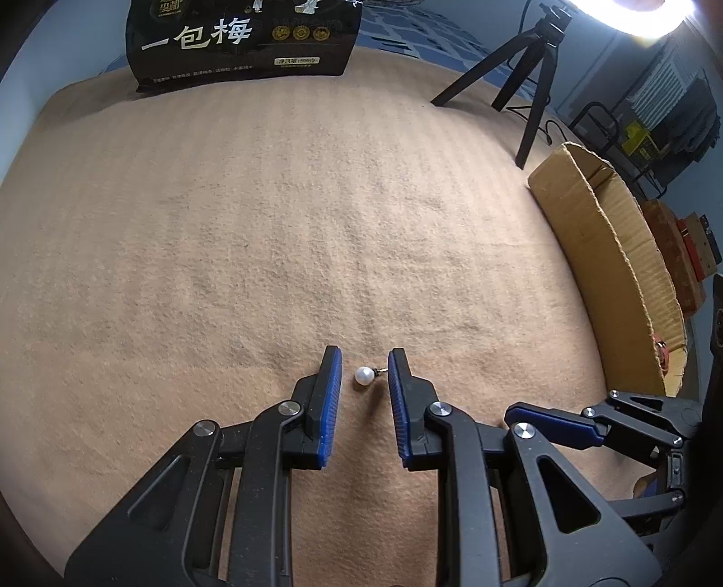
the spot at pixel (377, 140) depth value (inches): 8
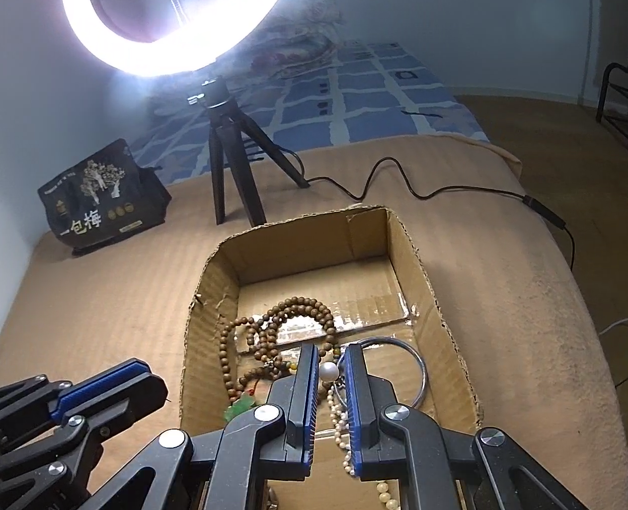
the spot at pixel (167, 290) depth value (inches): 14
